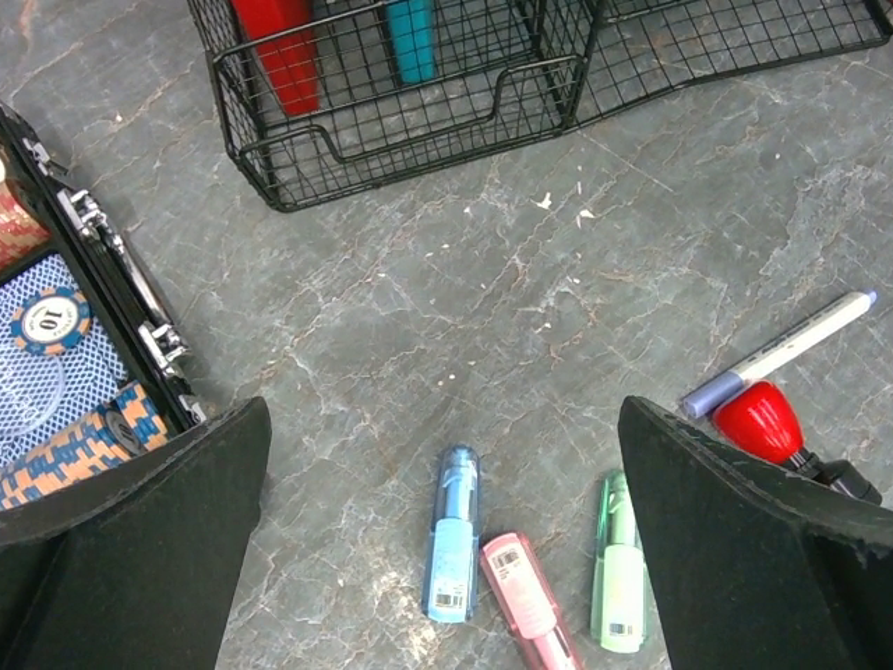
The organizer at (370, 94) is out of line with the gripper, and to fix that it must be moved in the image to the right.
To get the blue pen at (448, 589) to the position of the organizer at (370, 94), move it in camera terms 5.0 cm to the left, 27.7 cm up and 8.6 cm forward.
